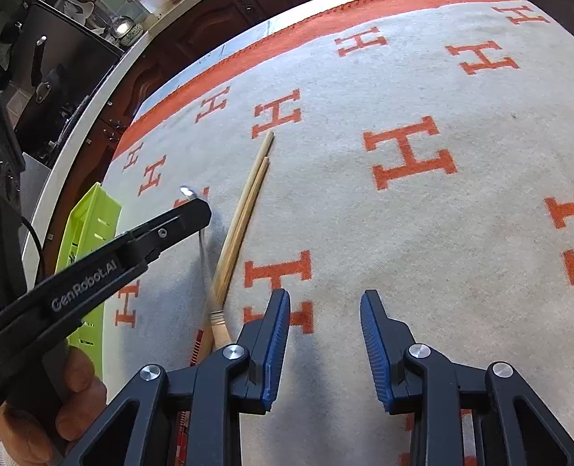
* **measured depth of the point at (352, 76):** 0.194 m
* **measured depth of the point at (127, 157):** 0.390 m
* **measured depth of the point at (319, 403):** 0.118 m
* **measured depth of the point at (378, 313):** 0.097 m
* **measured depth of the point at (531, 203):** 0.097 m
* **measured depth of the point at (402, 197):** 0.137 m
